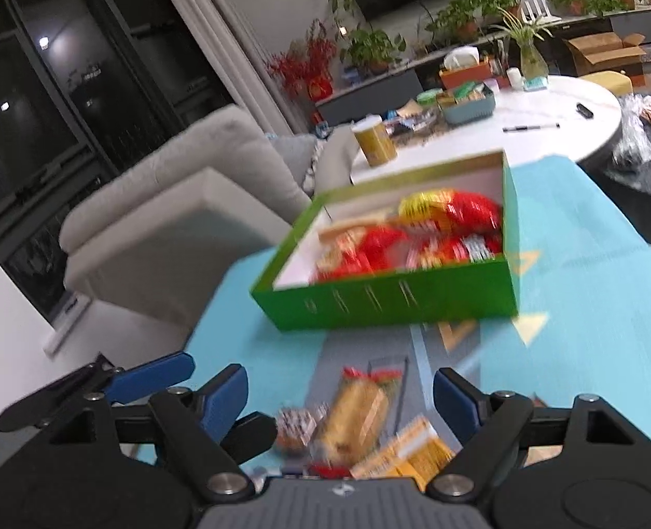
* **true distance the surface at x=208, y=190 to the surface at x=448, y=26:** 1973 millimetres
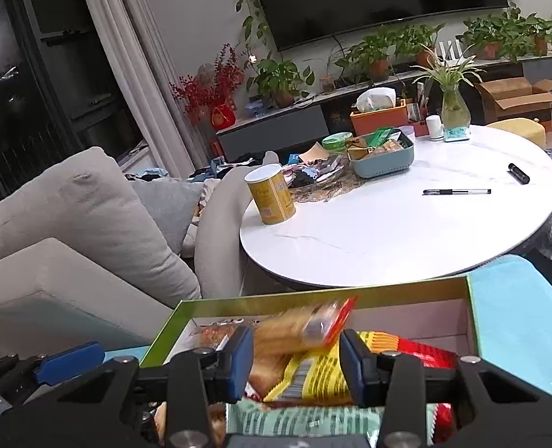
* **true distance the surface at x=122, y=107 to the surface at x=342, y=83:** 1304 millimetres
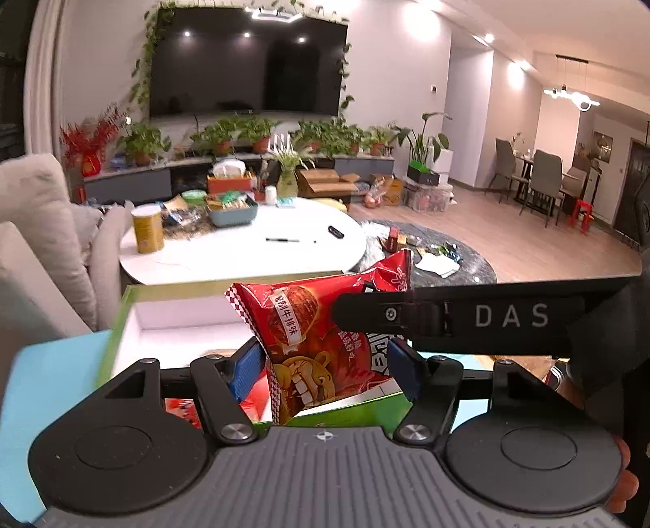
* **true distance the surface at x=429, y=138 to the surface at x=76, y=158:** 2994 millimetres
